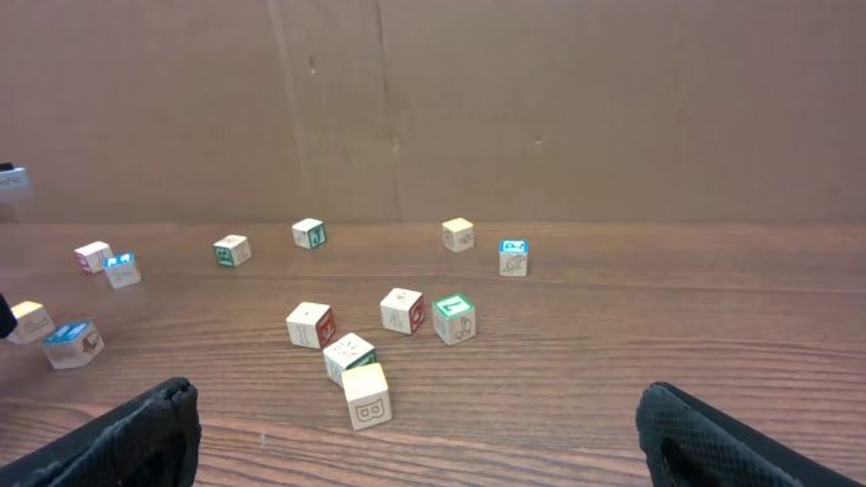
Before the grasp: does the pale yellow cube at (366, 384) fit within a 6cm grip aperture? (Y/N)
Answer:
Y.
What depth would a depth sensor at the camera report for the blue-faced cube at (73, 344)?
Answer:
39.2cm.
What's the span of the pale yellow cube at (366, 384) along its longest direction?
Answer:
4.1cm.
